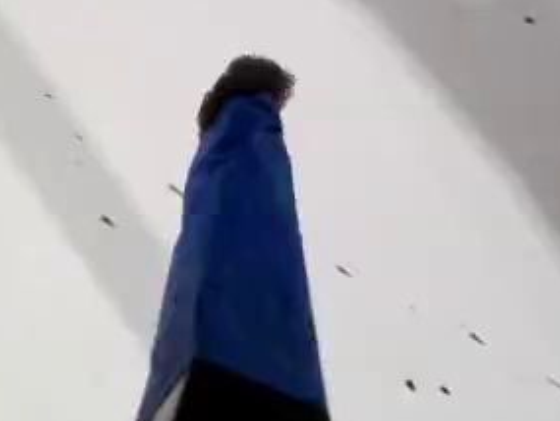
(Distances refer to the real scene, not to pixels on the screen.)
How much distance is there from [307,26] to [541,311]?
8.0cm

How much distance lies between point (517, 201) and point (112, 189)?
10.2 cm

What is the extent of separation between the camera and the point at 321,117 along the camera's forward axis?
207 mm

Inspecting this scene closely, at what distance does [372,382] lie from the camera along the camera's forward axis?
24.9 centimetres

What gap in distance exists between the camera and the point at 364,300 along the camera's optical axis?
9.20 inches

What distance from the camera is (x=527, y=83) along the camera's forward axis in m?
0.184

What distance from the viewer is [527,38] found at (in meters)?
0.178

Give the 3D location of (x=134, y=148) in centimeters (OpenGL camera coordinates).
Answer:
(-3.6, 1.5, -23.5)

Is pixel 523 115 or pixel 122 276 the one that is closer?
pixel 523 115

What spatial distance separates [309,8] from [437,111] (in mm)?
33

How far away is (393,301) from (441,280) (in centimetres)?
1.5

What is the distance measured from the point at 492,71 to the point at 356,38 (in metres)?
0.027

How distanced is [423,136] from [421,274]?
3.7 centimetres

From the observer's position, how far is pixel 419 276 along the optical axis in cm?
22.3

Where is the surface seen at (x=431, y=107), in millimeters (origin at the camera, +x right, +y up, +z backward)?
(30, 21, -195)

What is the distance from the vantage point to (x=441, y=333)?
9.08 inches

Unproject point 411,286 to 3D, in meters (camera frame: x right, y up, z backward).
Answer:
(0.030, -0.017, -0.226)

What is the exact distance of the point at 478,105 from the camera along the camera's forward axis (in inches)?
7.51

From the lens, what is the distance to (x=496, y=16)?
178 millimetres
